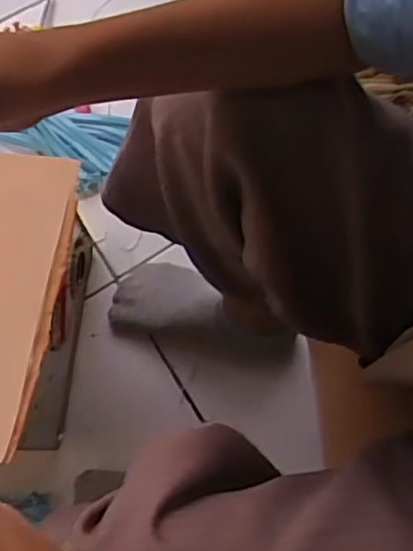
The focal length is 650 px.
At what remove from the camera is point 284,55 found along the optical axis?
0.342 metres

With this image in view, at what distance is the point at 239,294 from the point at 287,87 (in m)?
0.246

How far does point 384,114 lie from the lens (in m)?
0.409

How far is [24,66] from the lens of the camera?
0.259m

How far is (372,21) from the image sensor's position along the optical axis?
0.327 metres

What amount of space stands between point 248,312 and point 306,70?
283 millimetres

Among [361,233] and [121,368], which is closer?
[361,233]

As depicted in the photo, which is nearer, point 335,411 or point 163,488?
point 163,488

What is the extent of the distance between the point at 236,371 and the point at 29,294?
298mm

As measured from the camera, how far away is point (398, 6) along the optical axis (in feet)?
1.037

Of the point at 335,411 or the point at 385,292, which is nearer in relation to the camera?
the point at 385,292

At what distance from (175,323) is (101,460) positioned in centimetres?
16.1

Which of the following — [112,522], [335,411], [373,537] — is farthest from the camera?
[335,411]

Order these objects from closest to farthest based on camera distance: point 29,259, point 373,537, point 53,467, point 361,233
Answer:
point 373,537 < point 361,233 < point 29,259 < point 53,467

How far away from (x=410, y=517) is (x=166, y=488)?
0.148 metres

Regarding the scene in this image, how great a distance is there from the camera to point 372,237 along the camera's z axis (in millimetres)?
435

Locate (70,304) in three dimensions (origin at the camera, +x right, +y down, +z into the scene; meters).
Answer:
(-0.150, 0.031, 0.718)

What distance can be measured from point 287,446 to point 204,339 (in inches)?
5.75

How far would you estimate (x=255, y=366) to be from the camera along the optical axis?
72.7 centimetres

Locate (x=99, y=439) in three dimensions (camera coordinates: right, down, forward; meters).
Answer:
(-0.114, 0.172, 0.706)

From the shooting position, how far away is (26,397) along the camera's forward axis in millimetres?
478

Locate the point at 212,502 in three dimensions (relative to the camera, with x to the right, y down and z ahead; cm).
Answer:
(0.3, 11.9, 35.7)

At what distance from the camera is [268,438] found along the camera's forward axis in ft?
2.367
